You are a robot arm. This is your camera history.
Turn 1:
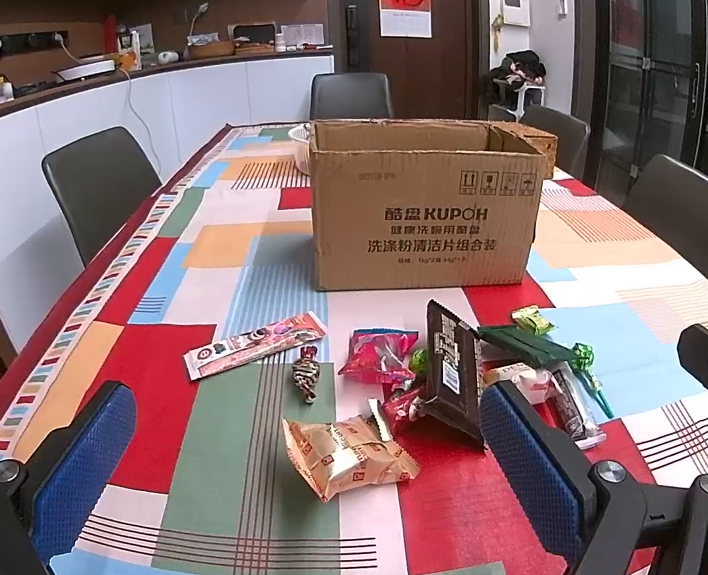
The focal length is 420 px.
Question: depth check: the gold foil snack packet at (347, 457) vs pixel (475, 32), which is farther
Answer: Pixel (475, 32).

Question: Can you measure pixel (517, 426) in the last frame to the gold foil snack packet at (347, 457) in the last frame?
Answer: 0.15m.

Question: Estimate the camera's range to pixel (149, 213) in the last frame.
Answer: 0.62m.

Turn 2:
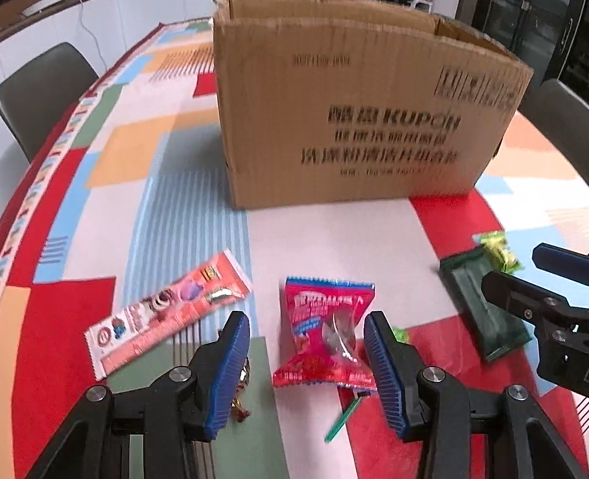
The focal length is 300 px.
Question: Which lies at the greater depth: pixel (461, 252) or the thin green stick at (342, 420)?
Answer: Pixel (461, 252).

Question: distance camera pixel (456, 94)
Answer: 0.16m.

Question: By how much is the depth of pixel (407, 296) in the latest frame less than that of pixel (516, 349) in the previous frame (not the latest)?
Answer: 0.12m.

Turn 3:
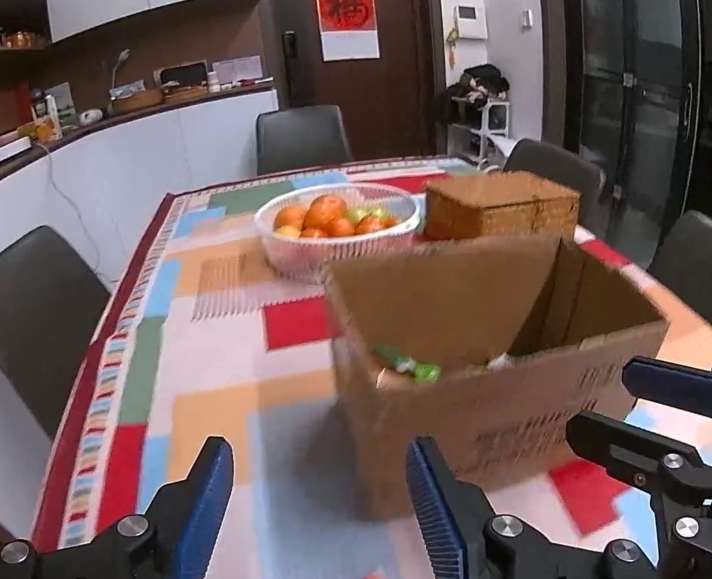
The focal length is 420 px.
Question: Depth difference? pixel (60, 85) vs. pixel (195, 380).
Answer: 1.21m.

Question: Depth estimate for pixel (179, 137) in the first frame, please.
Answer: 2.03m.

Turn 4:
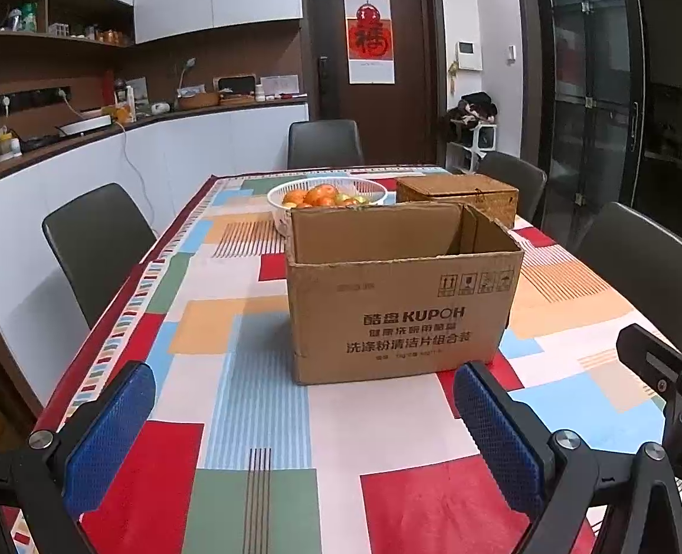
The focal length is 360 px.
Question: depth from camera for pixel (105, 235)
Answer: 0.83m.

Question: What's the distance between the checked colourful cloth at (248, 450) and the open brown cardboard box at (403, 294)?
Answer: 0.20m.

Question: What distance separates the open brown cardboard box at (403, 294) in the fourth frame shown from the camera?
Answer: 0.33m.

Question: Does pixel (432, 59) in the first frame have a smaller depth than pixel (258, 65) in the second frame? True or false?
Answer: False.

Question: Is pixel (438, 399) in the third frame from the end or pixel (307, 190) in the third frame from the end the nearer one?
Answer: Pixel (438, 399) in the third frame from the end.

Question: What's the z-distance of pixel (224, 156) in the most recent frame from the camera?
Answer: 1.98m.

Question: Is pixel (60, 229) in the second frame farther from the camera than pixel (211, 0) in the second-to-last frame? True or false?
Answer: False.

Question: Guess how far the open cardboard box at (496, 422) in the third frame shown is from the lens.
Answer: 0.24m.

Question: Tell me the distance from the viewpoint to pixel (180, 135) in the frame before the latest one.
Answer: 1.74m.

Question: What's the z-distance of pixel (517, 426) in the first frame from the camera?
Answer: 0.09m.

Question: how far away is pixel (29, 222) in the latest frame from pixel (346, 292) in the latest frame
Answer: 1.05m.

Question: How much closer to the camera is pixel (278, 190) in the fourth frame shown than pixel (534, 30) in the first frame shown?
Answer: 1.23m.

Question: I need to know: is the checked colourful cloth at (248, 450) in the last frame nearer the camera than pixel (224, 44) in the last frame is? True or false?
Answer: True.

